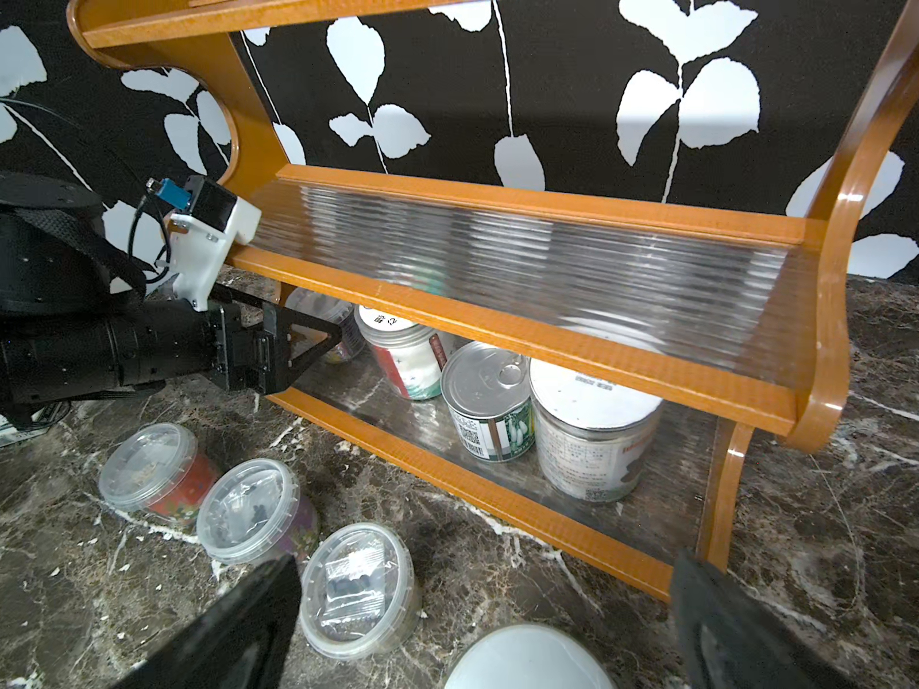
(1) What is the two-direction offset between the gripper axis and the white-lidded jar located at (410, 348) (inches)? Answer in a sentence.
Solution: To line the gripper up with the white-lidded jar located at (410, 348) in its own frame, it should move 2.4 inches left and 2.1 inches down.
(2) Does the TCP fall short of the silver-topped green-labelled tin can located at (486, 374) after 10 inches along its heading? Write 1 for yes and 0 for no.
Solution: 0
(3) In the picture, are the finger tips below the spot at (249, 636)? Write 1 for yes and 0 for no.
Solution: 0.
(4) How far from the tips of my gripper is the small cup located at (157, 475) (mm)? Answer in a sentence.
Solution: Distance from the claw tips to the small cup located at (157, 475) is estimated at 341 millimetres.
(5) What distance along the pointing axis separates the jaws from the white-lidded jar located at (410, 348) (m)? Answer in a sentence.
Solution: For the fingertips to be even with the white-lidded jar located at (410, 348), the arm must advance 0.232 metres.
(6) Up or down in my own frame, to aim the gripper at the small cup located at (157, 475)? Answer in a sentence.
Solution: In the end effector's frame, the vertical direction toward the small cup located at (157, 475) is down.
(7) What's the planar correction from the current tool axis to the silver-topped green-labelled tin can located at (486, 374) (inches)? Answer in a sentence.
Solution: To center the silver-topped green-labelled tin can located at (486, 374) on the tool axis, the gripper moves 0.1 inches right and 2.4 inches down.
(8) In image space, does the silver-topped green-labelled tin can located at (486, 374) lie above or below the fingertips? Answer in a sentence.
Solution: In the picture, the silver-topped green-labelled tin can located at (486, 374) is above the fingertips.
